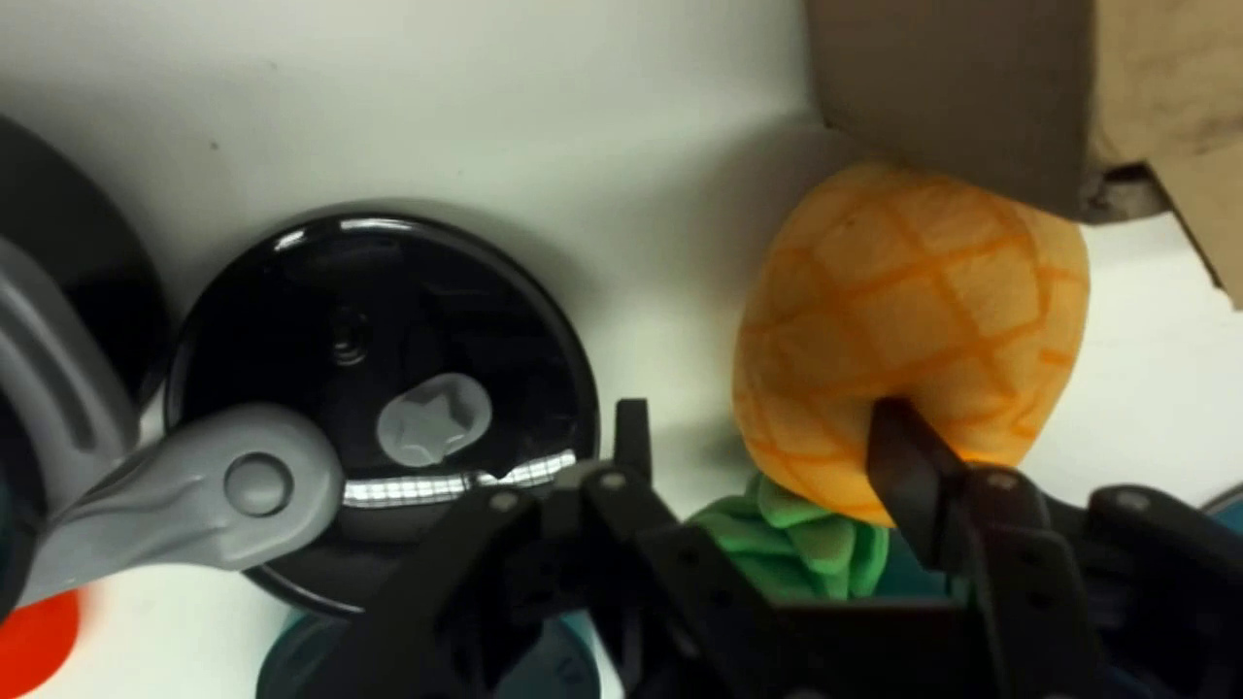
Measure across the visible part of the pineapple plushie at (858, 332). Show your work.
Actual span ≈ 7.2 cm
Opposite edges: (750, 293), (1055, 404)
Span in pixels = √((1055 − 750)² + (404 − 293)²) = 325 px
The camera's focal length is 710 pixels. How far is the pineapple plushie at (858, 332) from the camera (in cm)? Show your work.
Distance = focal length × actual span ÷ span in pixels = 710 × 7.2 ÷ 325 = 15.7 cm
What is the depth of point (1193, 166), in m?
0.092
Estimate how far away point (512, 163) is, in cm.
18.9
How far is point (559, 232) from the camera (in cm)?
19.9
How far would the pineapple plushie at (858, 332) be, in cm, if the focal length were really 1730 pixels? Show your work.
Distance = focal length × actual span ÷ span in pixels = 1730 × 7.2 ÷ 325 = 38.3 cm
